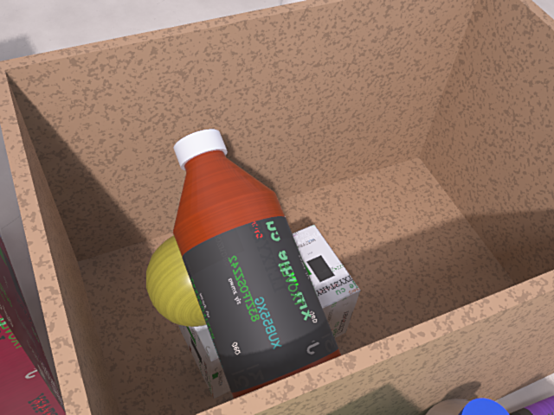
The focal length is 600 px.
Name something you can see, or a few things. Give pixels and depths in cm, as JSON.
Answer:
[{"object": "bottle", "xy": [246, 271], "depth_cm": 32.0}]

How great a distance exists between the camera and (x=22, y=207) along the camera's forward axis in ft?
0.990

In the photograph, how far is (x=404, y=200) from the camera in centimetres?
60.1

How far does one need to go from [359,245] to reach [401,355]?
0.977ft

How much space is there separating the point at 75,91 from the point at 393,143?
0.323m

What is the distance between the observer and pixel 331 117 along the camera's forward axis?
52.6cm

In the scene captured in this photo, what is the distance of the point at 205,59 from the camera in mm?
420

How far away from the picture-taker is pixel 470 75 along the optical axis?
52.3cm

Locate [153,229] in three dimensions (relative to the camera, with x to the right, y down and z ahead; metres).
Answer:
(-0.112, 0.020, 0.545)

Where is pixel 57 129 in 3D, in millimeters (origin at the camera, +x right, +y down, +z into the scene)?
(-152, -54, 414)

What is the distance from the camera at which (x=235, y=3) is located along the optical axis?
794 mm

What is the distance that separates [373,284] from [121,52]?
0.970 ft

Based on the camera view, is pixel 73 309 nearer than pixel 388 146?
Yes

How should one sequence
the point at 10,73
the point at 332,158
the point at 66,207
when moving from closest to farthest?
the point at 10,73, the point at 66,207, the point at 332,158

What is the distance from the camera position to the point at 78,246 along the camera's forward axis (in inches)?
20.45

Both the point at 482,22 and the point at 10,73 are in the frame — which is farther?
the point at 482,22

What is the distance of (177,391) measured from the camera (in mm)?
469

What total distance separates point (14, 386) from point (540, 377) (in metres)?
0.399
